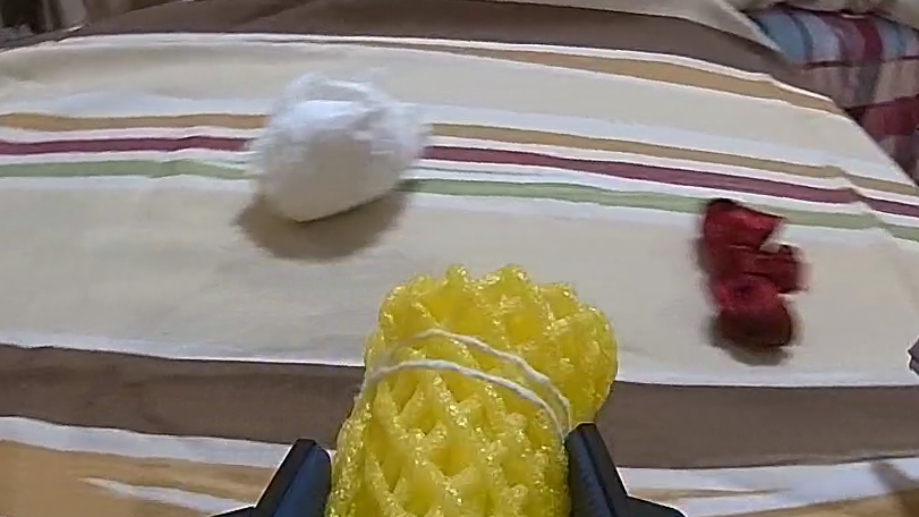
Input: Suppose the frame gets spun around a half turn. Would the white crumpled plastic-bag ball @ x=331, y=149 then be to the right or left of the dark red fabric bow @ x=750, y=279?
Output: Right.
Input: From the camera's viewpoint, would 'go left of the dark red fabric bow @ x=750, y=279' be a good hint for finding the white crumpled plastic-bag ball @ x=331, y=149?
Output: Yes.
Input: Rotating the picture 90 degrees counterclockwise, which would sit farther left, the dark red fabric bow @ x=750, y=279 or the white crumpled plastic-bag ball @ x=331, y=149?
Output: The white crumpled plastic-bag ball.
